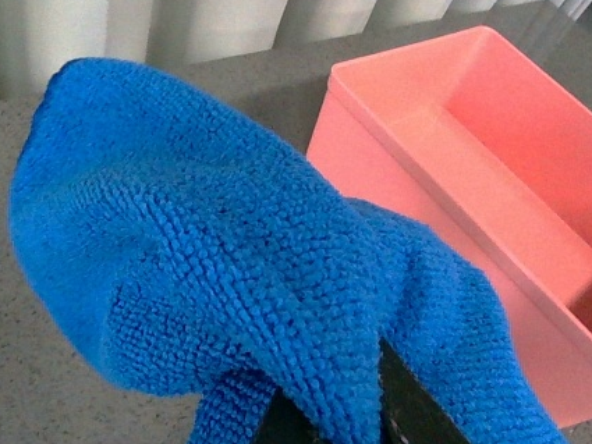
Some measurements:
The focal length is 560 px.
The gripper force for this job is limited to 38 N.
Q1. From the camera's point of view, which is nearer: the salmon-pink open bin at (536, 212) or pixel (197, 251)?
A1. pixel (197, 251)

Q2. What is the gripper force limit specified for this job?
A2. 38 N

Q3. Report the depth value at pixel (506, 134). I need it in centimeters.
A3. 62.6 cm

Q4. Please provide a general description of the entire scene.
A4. A blue, towel-like cloth fills much of the foreground, with dark gripper parts at the bottom edge. A salmon-pink open box stands to the right on a grey speckled surface. A pale, ridged object runs along the top of the view.

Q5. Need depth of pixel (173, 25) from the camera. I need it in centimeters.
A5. 58.2 cm

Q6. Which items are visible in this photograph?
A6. A cloth, an open box, dark gripper parts and a speckled surface are visible, with a pale ridged object in the background.

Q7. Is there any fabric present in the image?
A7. Yes, a piece of fabric is present in the image.

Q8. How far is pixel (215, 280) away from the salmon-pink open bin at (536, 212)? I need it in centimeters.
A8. 59.2 cm

